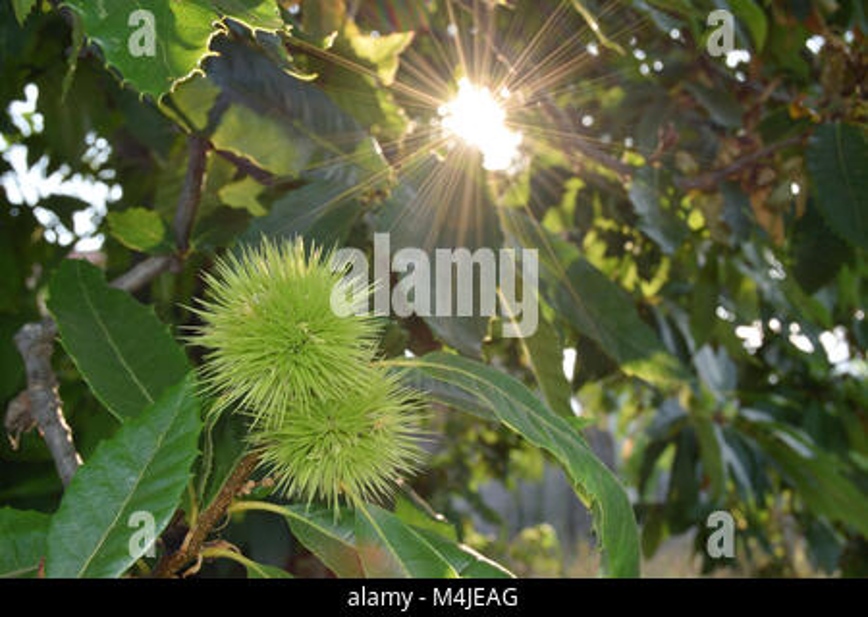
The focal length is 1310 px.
Q1. Which one is more in the foreground, the thin twig at (47, 396) or the spiky green husk at (278, 332)?
A1. The spiky green husk.

